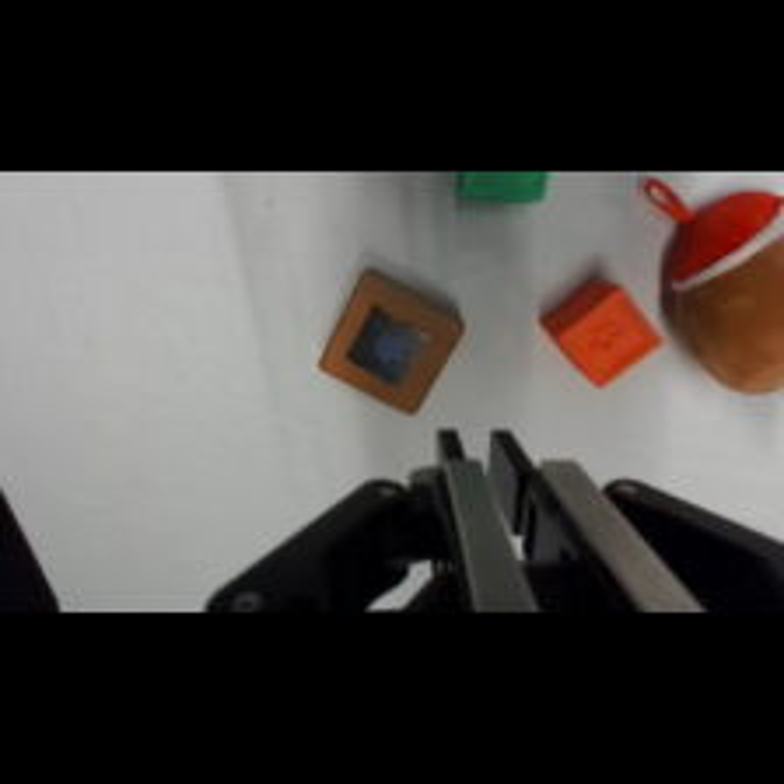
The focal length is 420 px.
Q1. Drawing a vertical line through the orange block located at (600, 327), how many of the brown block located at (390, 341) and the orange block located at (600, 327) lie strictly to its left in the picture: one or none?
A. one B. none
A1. A. one

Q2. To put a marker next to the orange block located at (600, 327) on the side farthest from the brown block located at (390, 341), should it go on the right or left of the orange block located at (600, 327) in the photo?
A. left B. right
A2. B. right

